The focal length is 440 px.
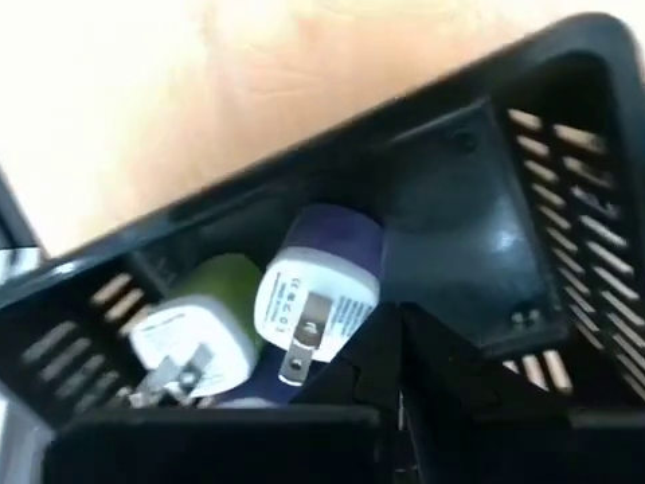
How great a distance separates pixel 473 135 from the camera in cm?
11.4

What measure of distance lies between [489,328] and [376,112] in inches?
3.96

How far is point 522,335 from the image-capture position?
5.49 inches

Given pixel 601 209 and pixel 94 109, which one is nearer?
pixel 601 209

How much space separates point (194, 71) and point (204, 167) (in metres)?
0.028

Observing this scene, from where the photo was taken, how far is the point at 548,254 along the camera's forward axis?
4.84 inches

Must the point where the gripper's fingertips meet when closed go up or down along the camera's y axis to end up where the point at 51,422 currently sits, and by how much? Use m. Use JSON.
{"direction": "down", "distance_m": 0.030}

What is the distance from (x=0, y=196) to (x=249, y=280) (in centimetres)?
9.5

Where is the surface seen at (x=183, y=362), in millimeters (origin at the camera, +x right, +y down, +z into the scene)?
(-39, 34, 125)

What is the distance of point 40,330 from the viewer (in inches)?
4.89

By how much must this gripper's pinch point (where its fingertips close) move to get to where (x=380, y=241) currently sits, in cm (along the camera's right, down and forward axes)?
(-0.1, -1.9, 2.1)

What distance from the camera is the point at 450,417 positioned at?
0.209ft

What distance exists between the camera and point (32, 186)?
0.153 m

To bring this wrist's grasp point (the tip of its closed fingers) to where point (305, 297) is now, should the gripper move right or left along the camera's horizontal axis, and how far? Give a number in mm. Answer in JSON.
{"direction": "left", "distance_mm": 23}

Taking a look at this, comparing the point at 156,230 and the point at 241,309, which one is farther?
the point at 241,309

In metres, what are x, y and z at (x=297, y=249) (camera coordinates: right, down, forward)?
(-0.006, 0.002, 0.111)

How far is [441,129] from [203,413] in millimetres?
100

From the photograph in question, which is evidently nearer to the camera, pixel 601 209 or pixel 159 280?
pixel 601 209

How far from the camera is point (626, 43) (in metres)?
0.057

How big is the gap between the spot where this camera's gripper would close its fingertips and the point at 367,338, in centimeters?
2.8

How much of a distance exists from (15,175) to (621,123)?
0.566 feet

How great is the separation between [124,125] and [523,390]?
12.9cm

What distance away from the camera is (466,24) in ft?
0.339

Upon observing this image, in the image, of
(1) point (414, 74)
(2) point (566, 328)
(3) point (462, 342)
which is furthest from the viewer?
(2) point (566, 328)

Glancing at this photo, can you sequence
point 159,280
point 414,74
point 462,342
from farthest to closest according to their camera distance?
1. point 159,280
2. point 414,74
3. point 462,342

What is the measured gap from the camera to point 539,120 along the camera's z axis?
9.1cm

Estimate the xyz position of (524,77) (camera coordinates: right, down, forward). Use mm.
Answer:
(30, -24, 62)
